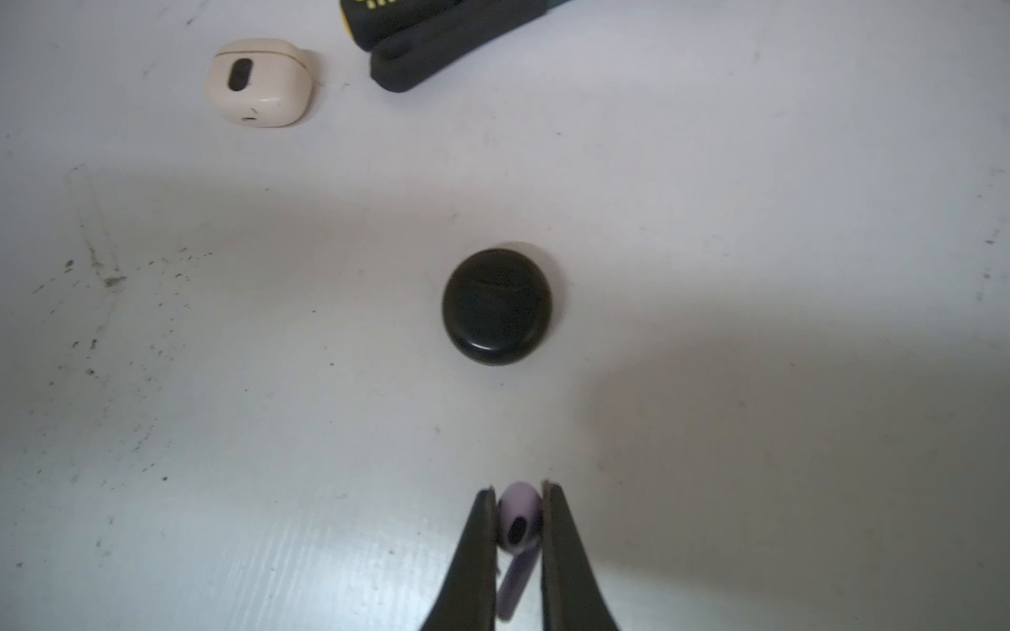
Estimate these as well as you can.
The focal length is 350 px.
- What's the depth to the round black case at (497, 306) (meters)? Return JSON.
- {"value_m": 0.151}
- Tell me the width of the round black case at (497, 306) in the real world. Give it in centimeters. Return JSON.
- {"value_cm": 4.7}
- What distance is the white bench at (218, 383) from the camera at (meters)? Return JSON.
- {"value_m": 0.172}
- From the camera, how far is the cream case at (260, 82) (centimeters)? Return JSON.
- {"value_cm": 18.6}
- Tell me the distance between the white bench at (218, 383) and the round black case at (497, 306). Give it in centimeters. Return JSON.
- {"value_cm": 14.3}
